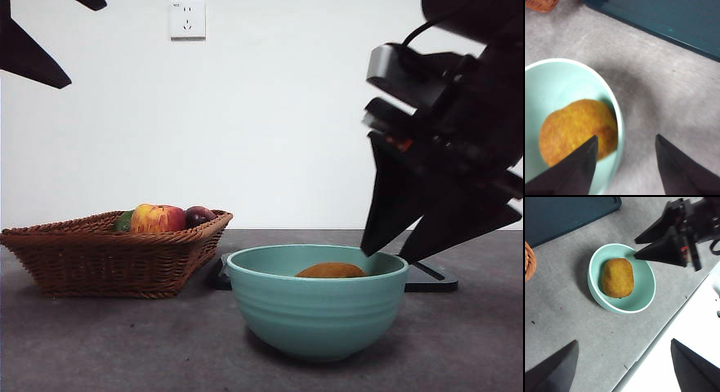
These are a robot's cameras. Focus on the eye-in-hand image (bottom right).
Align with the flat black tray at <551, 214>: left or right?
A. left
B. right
A
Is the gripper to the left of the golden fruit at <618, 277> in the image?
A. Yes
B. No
B
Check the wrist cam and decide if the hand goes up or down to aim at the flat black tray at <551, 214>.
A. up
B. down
A
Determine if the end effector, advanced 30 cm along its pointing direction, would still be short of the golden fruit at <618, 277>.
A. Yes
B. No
B
